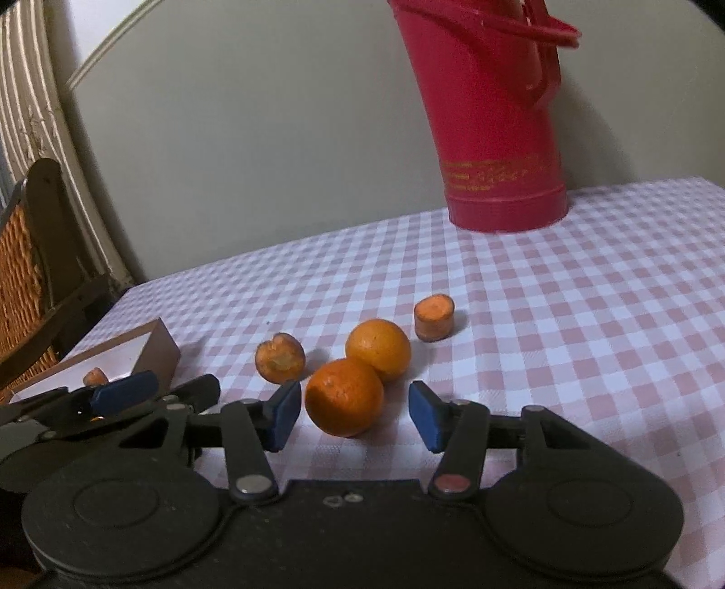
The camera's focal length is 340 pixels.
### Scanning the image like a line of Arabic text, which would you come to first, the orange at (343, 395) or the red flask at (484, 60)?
The red flask

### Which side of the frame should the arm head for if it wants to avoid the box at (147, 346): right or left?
Right

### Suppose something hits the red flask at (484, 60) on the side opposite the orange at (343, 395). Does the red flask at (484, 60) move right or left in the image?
Left

